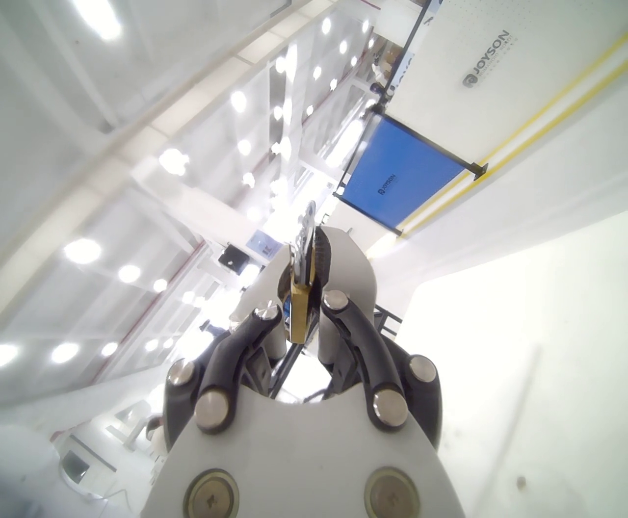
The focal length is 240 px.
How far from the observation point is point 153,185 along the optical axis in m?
4.110

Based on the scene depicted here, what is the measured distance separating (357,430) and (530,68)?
96.38 inches

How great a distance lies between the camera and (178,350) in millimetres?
7351

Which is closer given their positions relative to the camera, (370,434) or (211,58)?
(370,434)

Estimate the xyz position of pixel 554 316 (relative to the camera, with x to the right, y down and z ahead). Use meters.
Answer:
(0.328, 0.087, 0.290)

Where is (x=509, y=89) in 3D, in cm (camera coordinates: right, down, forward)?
(151.1, -121.0, 162.2)

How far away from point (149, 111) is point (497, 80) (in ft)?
16.911

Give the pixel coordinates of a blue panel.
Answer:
(417,171)

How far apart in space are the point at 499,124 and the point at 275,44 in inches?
216.71

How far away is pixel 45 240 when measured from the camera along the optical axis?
10.833 feet

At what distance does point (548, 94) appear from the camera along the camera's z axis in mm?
1481

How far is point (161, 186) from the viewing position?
4.260 meters

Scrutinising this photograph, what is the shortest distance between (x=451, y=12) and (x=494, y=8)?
280 millimetres

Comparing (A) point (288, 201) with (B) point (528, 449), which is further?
(A) point (288, 201)

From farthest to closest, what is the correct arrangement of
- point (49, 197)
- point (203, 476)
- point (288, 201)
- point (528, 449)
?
point (288, 201), point (49, 197), point (528, 449), point (203, 476)

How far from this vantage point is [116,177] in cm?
395.5

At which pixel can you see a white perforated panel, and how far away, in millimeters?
(456,113), 1981 millimeters

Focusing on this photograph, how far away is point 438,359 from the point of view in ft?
1.543

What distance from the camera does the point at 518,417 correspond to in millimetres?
263
